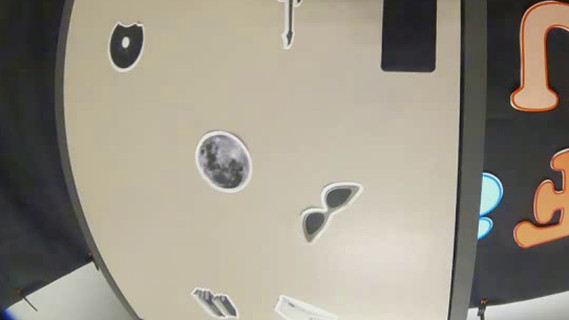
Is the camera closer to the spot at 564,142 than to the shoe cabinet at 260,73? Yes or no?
no
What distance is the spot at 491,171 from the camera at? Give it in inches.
28.0
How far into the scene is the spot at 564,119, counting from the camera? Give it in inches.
24.5
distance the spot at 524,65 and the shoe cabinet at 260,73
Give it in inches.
27.0
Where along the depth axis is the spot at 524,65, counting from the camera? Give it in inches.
23.9
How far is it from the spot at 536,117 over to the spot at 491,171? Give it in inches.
7.3
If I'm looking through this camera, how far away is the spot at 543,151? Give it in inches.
26.0
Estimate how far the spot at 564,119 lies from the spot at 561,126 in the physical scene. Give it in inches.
0.8
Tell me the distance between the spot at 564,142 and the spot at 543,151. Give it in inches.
2.5
